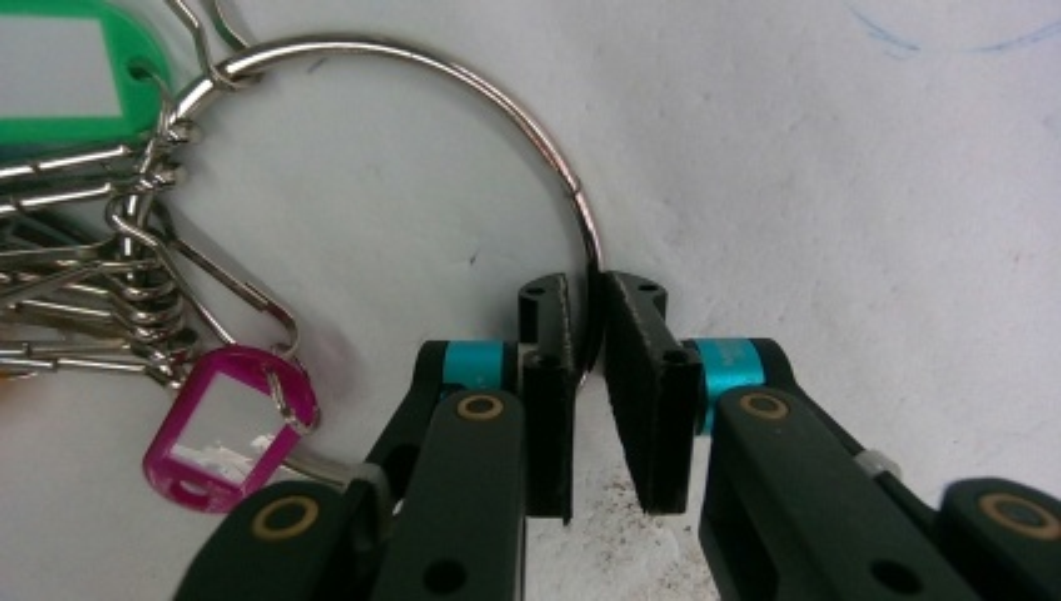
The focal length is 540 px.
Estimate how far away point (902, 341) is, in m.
0.108
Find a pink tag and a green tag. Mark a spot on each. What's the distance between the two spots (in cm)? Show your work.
Pink tag: at (193, 482), depth ≈ 10.5 cm
Green tag: at (76, 98), depth ≈ 8.4 cm
Difference across the image ≈ 6.7 cm
Depth difference = 10.5 − 8.4 = 2.1 cm
Total distance = √(difference across the image² + depth difference²) = √(6.7² + 2.1²) = 7.0 cm
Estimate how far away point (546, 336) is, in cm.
7.7
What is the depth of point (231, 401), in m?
0.096
